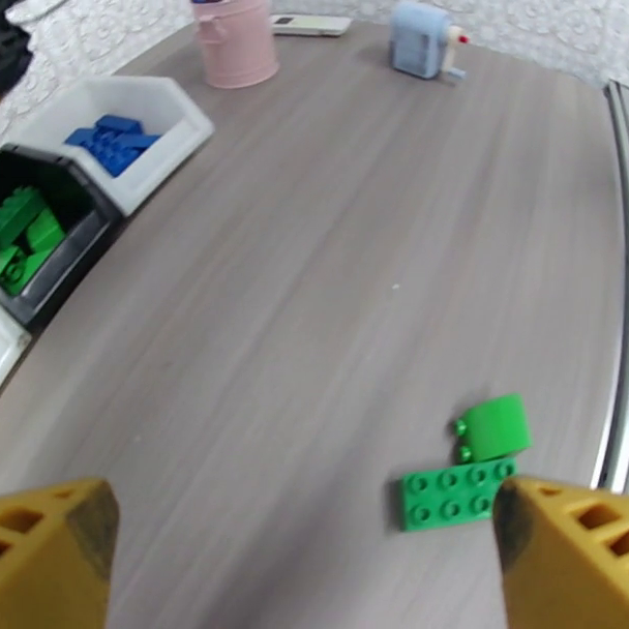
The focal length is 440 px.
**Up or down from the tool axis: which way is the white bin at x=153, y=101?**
up

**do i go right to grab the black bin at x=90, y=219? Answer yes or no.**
no

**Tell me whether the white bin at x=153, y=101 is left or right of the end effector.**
left

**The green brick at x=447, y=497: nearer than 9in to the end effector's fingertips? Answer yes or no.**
yes

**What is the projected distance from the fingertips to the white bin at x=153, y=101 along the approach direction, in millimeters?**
353mm

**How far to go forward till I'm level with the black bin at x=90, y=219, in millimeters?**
238mm

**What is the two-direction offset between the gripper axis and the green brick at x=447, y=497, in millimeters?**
right by 74mm / down by 92mm

